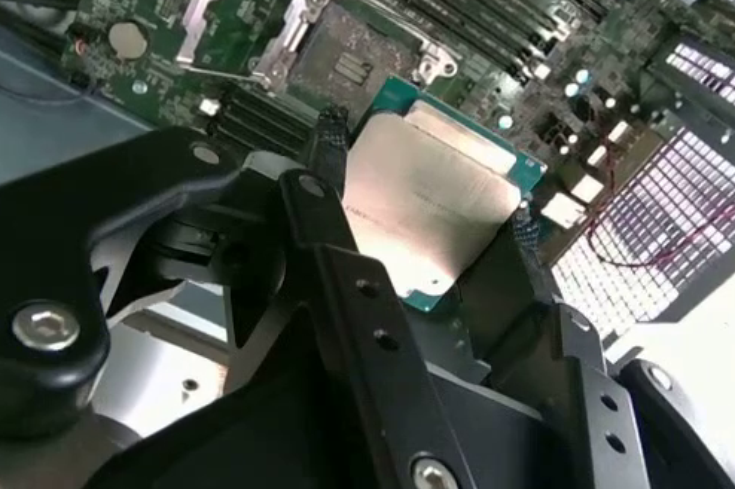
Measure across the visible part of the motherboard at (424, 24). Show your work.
Real size: about 33.3 cm
Opposite edges: (73, 24), (732, 24)
Apparent size = 732 - 73 = 659 px
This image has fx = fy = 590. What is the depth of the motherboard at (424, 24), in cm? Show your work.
Depth = focal length * real size / apparent size = 590 * 33.3 / 659 = 29.8 cm
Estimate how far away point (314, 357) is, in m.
0.081
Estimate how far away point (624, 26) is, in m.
0.324
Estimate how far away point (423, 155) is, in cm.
13.8
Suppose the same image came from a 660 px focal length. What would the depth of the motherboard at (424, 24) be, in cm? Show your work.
Depth = focal length * real size / apparent size = 660 * 33.3 / 659 = 33.4 cm
